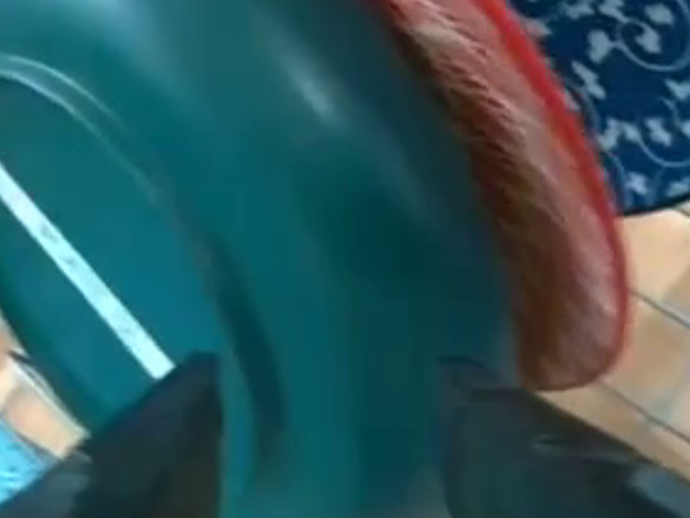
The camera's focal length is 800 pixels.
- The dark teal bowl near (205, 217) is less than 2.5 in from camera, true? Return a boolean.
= False
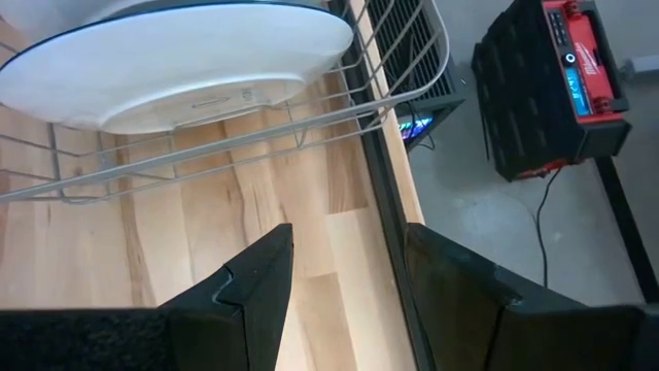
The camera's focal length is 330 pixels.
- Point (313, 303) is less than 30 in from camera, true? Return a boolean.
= True
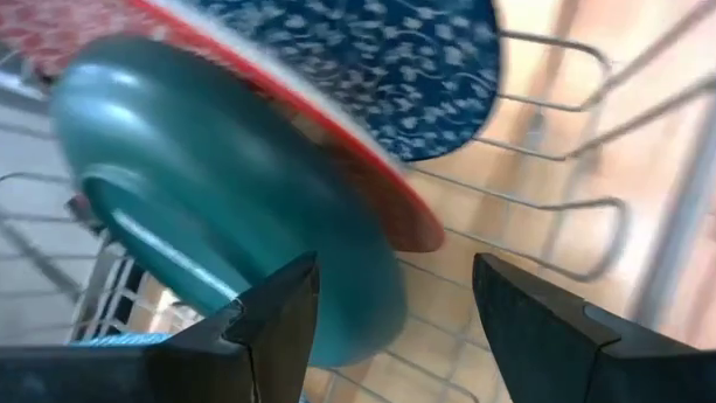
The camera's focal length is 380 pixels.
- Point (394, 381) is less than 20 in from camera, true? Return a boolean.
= True
